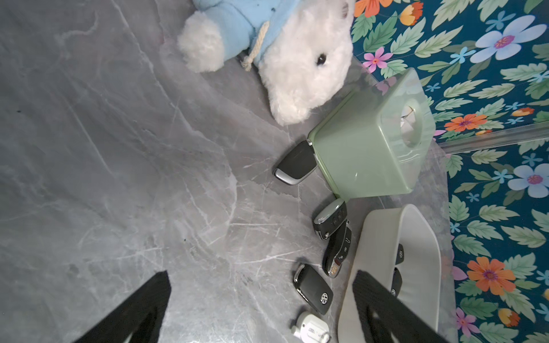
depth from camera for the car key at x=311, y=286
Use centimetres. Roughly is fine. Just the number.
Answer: 24
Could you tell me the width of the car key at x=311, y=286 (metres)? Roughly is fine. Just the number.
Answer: 0.03
